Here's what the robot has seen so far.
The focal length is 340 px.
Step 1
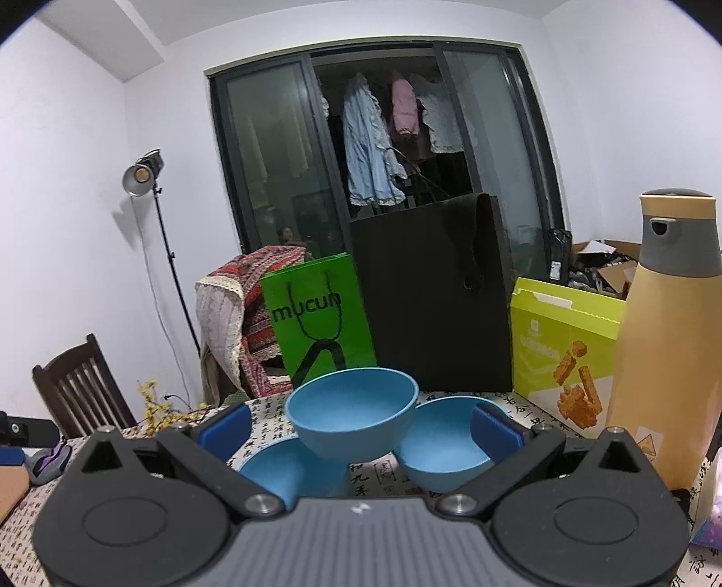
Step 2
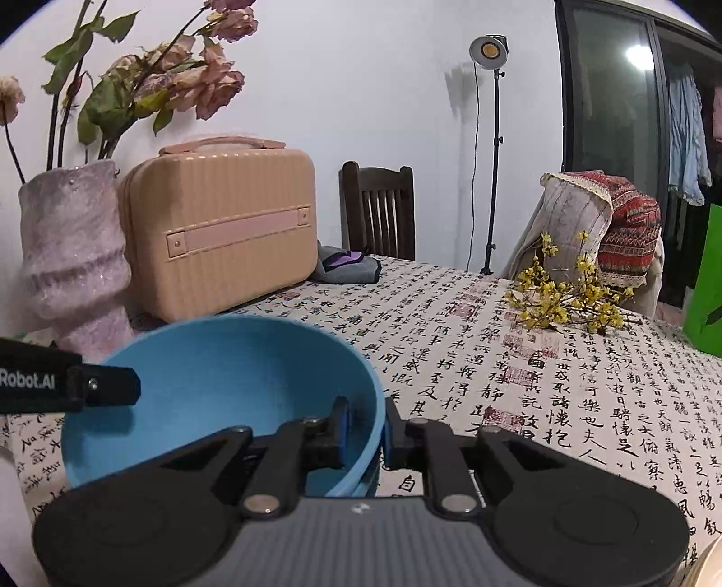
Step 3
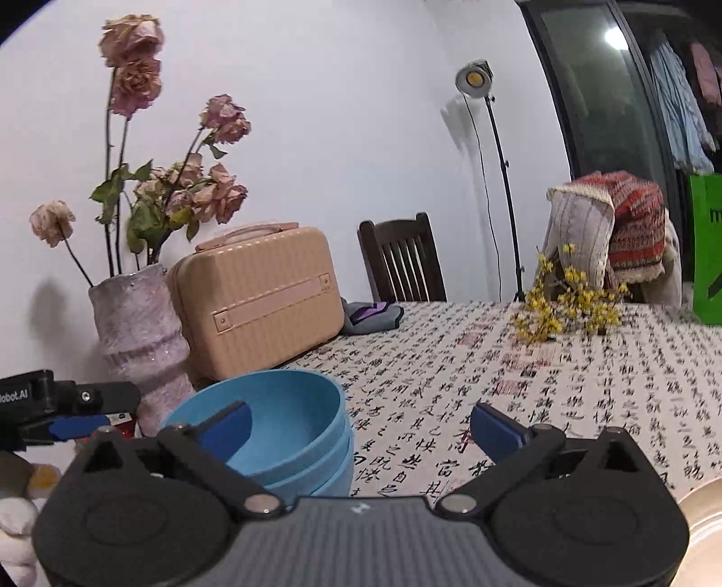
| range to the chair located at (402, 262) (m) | 1.2 |
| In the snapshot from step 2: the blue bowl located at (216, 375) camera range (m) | 0.2 |
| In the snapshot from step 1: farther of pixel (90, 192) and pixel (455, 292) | pixel (90, 192) |
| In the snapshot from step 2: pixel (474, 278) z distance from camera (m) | 0.7 |
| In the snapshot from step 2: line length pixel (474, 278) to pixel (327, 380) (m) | 0.6 |
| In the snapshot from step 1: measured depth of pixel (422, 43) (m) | 1.8 |
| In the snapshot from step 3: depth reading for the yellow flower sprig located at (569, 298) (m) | 0.5 |
